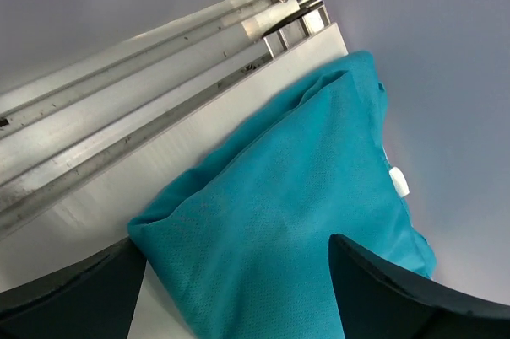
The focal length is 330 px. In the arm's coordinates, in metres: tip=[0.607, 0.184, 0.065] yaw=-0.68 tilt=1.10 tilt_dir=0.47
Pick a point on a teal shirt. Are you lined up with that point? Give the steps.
Teal shirt: pixel (302, 181)
Going straight down, the gripper lands at: (221, 238)
Gap right in the picture ≈ 0.056 m
Gap up in the picture ≈ 0.032 m
Picture right, in the arm's axes = (cos(yaw), sin(yaw)) = (cos(-0.68), sin(-0.68)) = (0.778, -0.629)
Picture up, in the arm's axes = (-sin(yaw), cos(yaw)) = (0.629, 0.778)
Move = gap right · picture right + gap up · picture up = 0.056 · (0.778, -0.629) + 0.032 · (0.629, 0.778) = (0.064, -0.010) m
Target = tip + move = (0.607, 0.184) + (0.064, -0.010) = (0.671, 0.174) m
Length of the move = √(0.064² + (-0.010)²) = 0.065 m
Lined up (within 0.02 m)? 0.065 ≥ 0.02, so no
